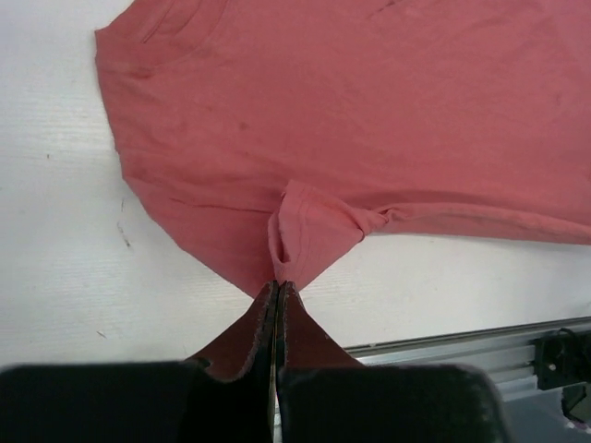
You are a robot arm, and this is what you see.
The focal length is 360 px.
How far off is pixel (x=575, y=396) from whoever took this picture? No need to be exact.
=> It's roughly 51 centimeters from the lens.
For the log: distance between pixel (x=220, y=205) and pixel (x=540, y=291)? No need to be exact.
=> ~44 centimeters
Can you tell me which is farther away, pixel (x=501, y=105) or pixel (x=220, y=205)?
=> Pixel (x=501, y=105) is the more distant one.
